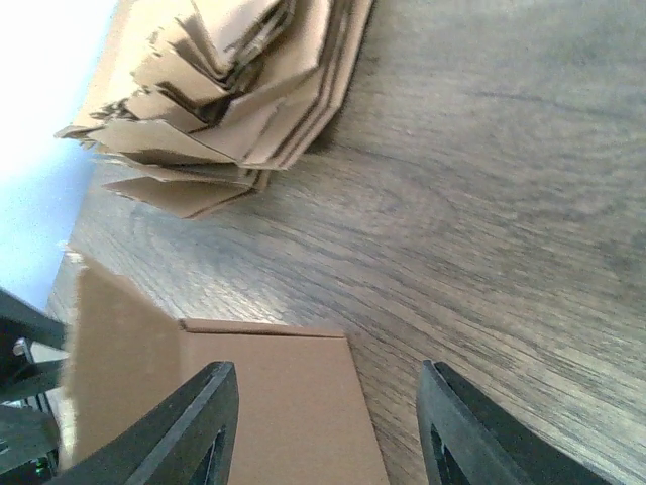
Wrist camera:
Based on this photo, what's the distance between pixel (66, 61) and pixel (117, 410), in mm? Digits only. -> 685
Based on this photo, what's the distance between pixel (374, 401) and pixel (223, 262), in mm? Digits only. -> 176
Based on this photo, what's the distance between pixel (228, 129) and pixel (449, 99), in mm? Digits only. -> 182
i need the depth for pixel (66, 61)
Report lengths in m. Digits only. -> 0.614
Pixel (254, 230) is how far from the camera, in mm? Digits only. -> 308
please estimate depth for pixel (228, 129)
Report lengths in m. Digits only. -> 0.323
